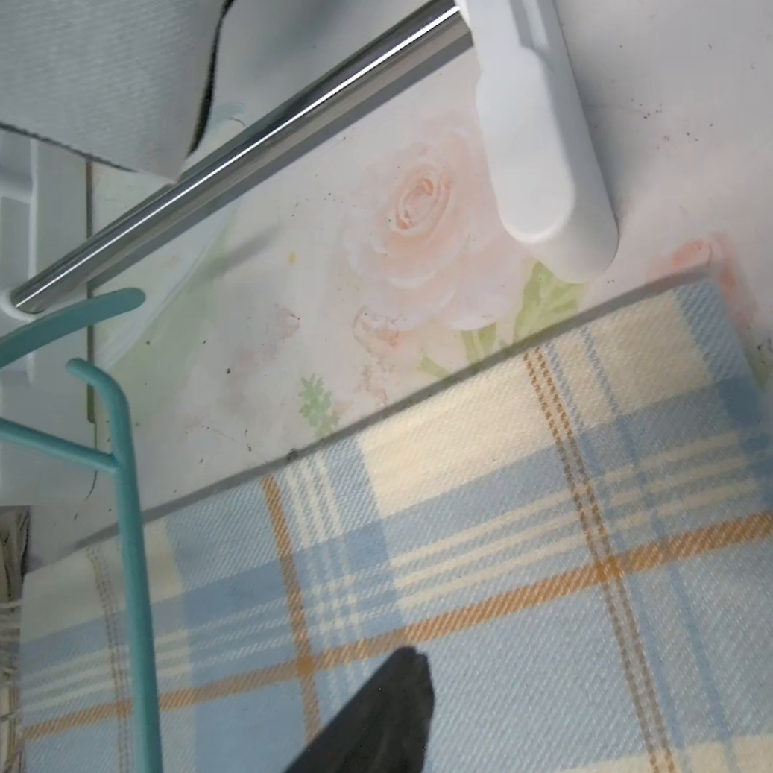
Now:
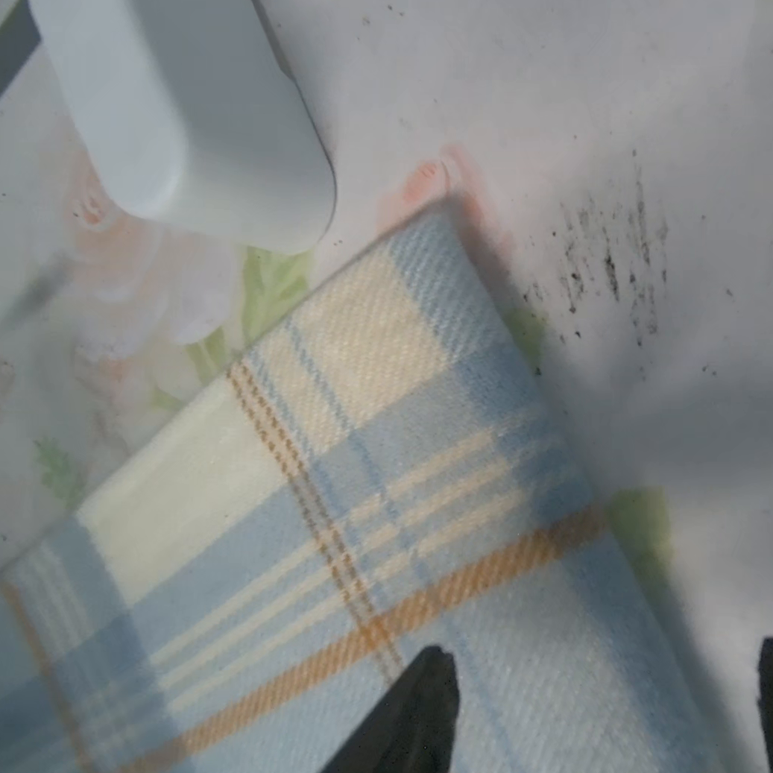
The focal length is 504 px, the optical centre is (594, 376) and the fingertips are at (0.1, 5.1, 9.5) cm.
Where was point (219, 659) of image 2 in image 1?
[458, 570]
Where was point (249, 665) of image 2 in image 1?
[486, 578]
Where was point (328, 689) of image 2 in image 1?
[554, 607]
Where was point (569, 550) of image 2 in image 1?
out of view
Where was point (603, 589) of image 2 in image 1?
out of view
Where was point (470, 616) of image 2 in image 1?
[694, 568]
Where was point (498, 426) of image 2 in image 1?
[744, 431]
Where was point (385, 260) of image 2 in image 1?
[672, 301]
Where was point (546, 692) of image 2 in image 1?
[749, 634]
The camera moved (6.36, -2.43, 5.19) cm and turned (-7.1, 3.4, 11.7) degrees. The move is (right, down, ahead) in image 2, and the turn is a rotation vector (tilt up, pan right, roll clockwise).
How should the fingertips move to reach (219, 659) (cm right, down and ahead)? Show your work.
In image 1: (458, 570)
Lens distortion: small
Corrected for the turn = (458, 570) rotated by (7.1, -3.4, -11.7) degrees = (467, 529)
Shift in x = 467 - 219 = 248 px
Pixels from centre = 467 - 594 = -127 px
Depth = (focal length * move right - pixels from centre * move ahead) / shift = (504 * 6.36 - (-127) * 5.19) / 248 = (3205.44 - (-659.13)) / 248 = 3864.57 / 248 = 15.6 cm
Right of the camera ≈ -11.7 cm
Down from the camera ≈ 8.2 cm
Offset = (right, down, depth) - fingertips = (-11.7, 8.2, 15.6) - (0.1, 5.1, 9.5) = (-11.8, 3.1, 6.1) cm
Would closing now pinch that exact spot? no
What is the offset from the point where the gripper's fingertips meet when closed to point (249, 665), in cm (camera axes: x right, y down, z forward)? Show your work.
In image 1: (486, 578)
Lens distortion: small
Corrected for the turn = (486, 578) rotated by (7.1, -3.4, -11.7) degrees = (496, 531)
Shift in x = 496 - 249 = 247 px
Pixels from centre = 496 - 594 = -98 px
Depth = (focal length * move right - pixels from centre * move ahead) / shift = (504 * 6.36 - (-98) * 5.19) / 247 = (3205.44 - (-508.62)) / 247 = 3714.06 / 247 = 15.0 cm
Right of the camera ≈ -10.3 cm
Down from the camera ≈ 8.0 cm
Offset = (right, down, depth) - fingertips = (-10.3, 8.0, 15.0) - (0.1, 5.1, 9.5) = (-10.4, 2.9, 5.5) cm
Would closing now pinch that exact spot? no
